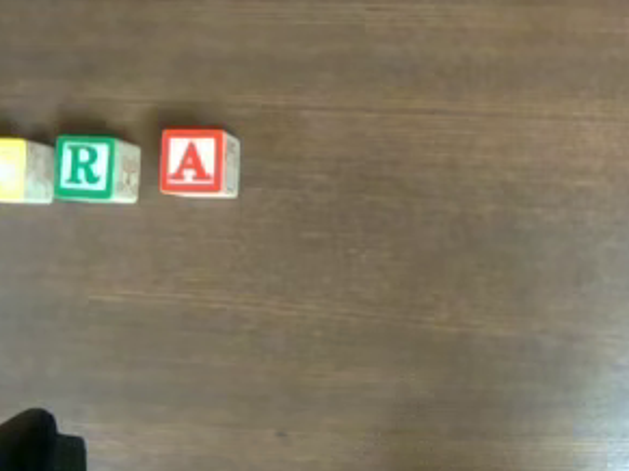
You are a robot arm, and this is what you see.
Prompt: Tell me how wide the cube at (x=98, y=158) is. Give it in centimeters.
Response: Roughly 3.8 centimetres

